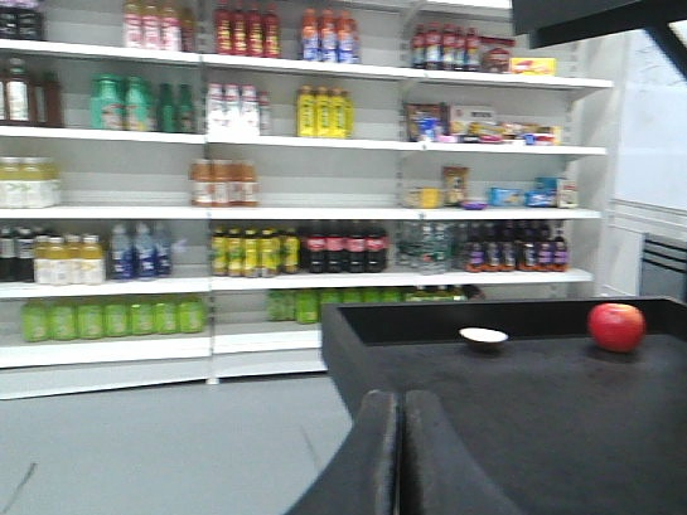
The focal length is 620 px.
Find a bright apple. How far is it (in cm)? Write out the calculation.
Pixel: (618, 326)
Opposite edges: (588, 327), (644, 327)
Size in the image = 644 − 588 = 56 px
Physical size ≈ 9.4 cm
Depth = focal length × physical size / size in the image = 620 × 9.4 / 56 = 104.1 cm
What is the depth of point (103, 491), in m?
1.78
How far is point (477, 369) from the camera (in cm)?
100.3
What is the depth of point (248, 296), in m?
2.86
